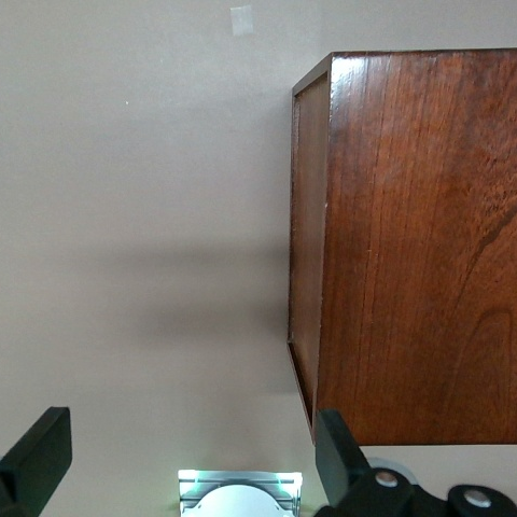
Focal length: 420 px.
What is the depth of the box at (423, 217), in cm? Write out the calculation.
Actual span ≈ 34.2 cm
Endpoints: (423, 52), (423, 444)
Span in the image = 444 - 52 = 392 px
Distance from the camera = focal length * actual span / span in the image = 420 * 34.2 / 392 = 36.6 cm
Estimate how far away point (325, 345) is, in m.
0.367
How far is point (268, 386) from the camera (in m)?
0.618
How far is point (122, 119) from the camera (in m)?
0.520
